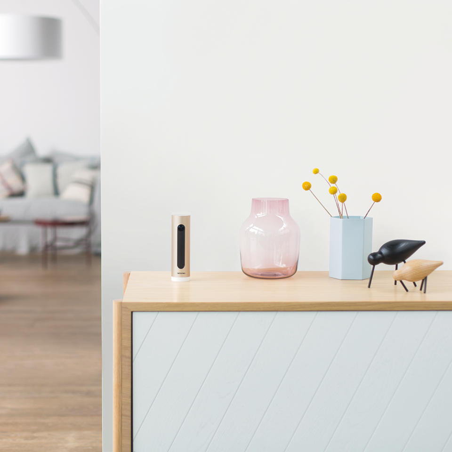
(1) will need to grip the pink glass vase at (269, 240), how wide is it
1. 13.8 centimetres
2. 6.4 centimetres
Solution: 1. 13.8 centimetres
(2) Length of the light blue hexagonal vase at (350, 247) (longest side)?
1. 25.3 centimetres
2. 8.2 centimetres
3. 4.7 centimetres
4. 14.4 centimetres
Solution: 4. 14.4 centimetres
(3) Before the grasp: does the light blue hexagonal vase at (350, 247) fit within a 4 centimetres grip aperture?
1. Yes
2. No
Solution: 2. No
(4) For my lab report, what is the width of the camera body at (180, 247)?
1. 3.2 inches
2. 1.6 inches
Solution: 2. 1.6 inches
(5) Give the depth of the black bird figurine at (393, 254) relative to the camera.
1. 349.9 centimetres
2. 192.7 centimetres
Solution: 2. 192.7 centimetres
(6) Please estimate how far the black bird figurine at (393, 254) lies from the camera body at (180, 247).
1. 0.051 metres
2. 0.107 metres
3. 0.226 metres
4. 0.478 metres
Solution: 4. 0.478 metres
